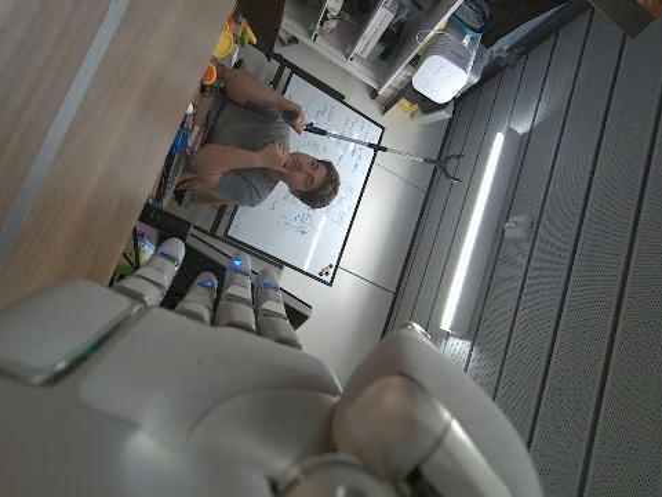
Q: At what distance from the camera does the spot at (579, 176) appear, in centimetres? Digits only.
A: 121.7
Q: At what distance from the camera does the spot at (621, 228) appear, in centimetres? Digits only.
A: 101.1
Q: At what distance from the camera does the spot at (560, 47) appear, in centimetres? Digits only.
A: 157.4
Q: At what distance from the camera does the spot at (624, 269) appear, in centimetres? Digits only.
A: 96.1
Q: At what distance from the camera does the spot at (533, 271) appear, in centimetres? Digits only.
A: 124.1
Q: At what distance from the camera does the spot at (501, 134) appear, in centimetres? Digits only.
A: 157.2
